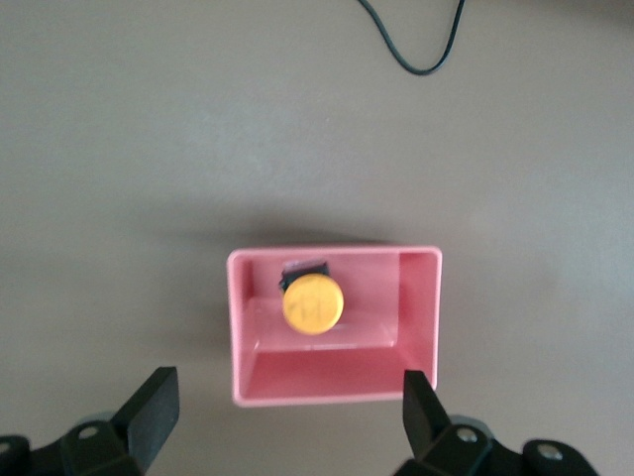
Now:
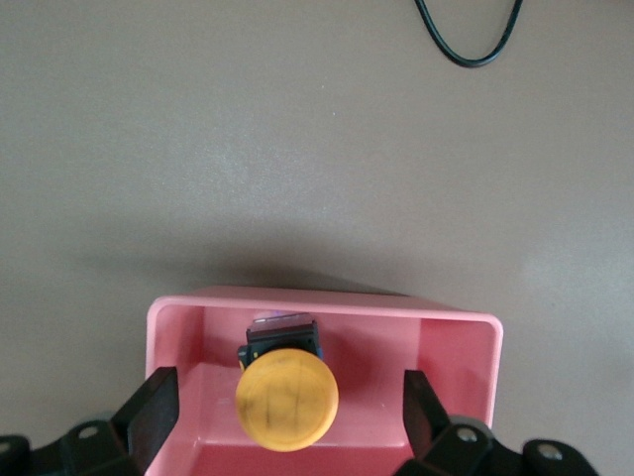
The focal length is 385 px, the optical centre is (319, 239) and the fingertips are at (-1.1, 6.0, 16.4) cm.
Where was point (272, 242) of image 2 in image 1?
[293, 213]
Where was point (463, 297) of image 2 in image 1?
[428, 240]
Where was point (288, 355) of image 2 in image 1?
[311, 277]
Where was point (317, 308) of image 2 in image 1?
[327, 253]
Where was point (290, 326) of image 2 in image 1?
[311, 266]
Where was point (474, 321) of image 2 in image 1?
[424, 252]
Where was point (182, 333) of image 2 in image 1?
[243, 276]
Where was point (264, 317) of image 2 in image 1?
[292, 263]
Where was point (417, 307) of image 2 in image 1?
[390, 246]
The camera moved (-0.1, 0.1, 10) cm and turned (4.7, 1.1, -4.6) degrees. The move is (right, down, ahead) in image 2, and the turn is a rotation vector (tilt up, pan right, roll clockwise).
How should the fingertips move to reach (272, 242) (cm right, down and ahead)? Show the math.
In image 1: (293, 213)
Lens distortion: small, but there's too little parallax to triangulate reliably
Depth ≈ 21.9 cm
Right of the camera = (x − centre x) × depth ÷ focal length = (272 − 319) × 21.9 ÷ 385 = -2.7 cm
Down from the camera = (y − centre y) × depth ÷ focal length = (242 − 239) × 21.9 ÷ 385 = 0.2 cm
From the fingertips = (right, down, depth) − fingertips = (-2.7, 0.2, 21.9) − (-1.1, 6.0, 16.4) = (-1.6, -5.8, 5.5) cm
Between the fingers? no
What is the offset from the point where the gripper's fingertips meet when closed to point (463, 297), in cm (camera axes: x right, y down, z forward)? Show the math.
In image 1: (428, 240)
Lens distortion: small
Without the rotation = (428, 240) rotated by (-4.7, -1.1, 4.6) degrees = (419, 280)
Disparity in x = 419 − 463 = -44 px
Pixels from centre = 419 − 319 = 100 px
Depth = (focal length × move right − pixels from centre × move ahead) ÷ disparity = (385 × (-0.1) − 100 × 10) ÷ (-44) = (-38.5 − 1000) ÷ (-44) = -1038.5 ÷ (-44) = 23.6 cm
Right of the camera = (x − centre x) × depth ÷ focal length = (463 − 319) × 23.6 ÷ 385 = 8.8 cm
Down from the camera = (y − centre y) × depth ÷ focal length = (297 − 239) × 23.6 ÷ 385 = 3.6 cm
From the fingertips = (right, down, depth) − fingertips = (8.8, 3.6, 23.6) − (-1.1, 6.0, 16.4) = (9.9, -2.4, 7.2) cm
Between the fingers? no
